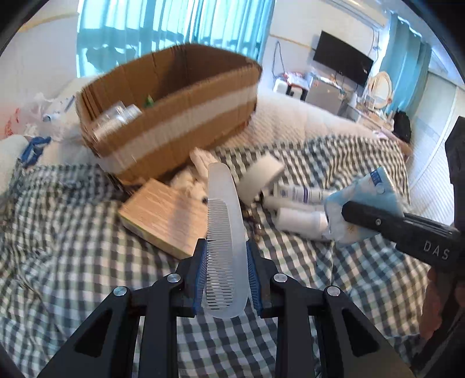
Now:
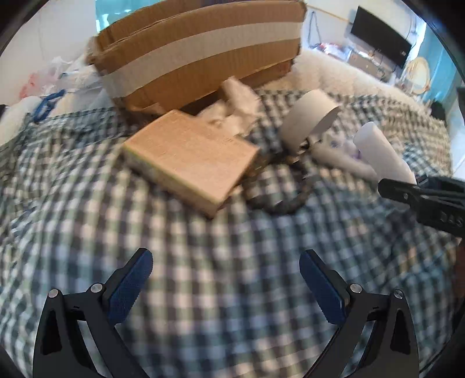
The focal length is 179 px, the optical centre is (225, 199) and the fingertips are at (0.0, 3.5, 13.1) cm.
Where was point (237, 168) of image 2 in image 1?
[204, 230]
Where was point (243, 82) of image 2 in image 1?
[207, 149]
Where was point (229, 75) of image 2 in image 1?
[195, 144]
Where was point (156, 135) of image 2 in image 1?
[143, 206]
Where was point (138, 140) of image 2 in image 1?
[130, 210]
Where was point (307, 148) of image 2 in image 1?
[259, 200]
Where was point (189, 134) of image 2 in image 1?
[167, 205]
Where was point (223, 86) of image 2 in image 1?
[191, 157]
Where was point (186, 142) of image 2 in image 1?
[166, 212]
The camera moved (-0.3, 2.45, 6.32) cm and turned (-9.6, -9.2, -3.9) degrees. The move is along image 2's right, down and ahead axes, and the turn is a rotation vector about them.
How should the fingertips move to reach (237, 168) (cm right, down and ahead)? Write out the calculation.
Same point in image 1: (204, 230)
Lens distortion: small
Without the rotation = (204, 230) rotated by (9.6, 9.2, 3.9) degrees = (232, 199)
Disparity in y = 199 − 168 = 31 px
Pixels from centre = 199 − 199 = 0 px
Depth = (focal length × move down − pixels from centre × move ahead) / disparity = (179 × 2.45 − 0 × 6.32) / 31 = (438.55 − 0) / 31 = 438.55 / 31 = 14.1 cm
Right of the camera = (x − centre x) × depth / focal length = (237 − 225) × 14.1 / 179 = 0.9 cm
Down from the camera = (y − centre y) × depth / focal length = (168 − 199) × 14.1 / 179 = -2.4 cm
From the fingertips = (right, down, depth) − fingertips = (0.9, -2.4, 14.1) − (0.0, 3.5, 13.1) = (0.9, -5.9, 1.0) cm
Between the fingers? no
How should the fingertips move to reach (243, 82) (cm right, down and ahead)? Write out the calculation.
Same point in image 1: (207, 149)
Lens distortion: too large to triangulate
Depth by eye ≈ 19.7 cm
Right of the camera ≈ 2.4 cm
Down from the camera ≈ -15.3 cm
From the fingertips = (right, down, depth) − fingertips = (2.4, -15.3, 19.7) − (0.0, 3.5, 13.1) = (2.4, -18.8, 6.6) cm
Between the fingers? no
